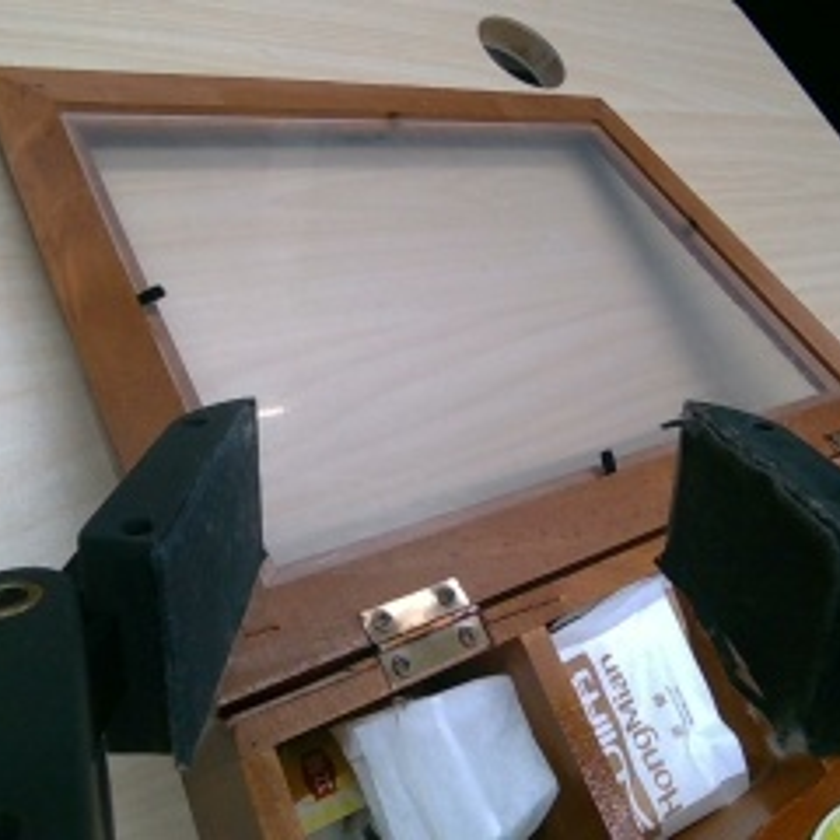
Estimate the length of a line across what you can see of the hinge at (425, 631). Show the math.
Actual size ≈ 1.5 cm
Edges: (410, 595), (442, 669)
Size in pixels = √((442 - 410)² + (669 - 595)²) = 81 px
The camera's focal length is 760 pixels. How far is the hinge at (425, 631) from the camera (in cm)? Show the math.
Depth = focal length × actual size / size in pixels = 760 × 1.5 / 81 = 14.1 cm
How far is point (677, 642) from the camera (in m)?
0.187
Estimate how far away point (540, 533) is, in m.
0.173
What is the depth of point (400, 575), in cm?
15.5
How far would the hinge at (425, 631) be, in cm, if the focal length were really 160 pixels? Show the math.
Depth = focal length × actual size / size in pixels = 160 × 1.5 / 81 = 3.0 cm
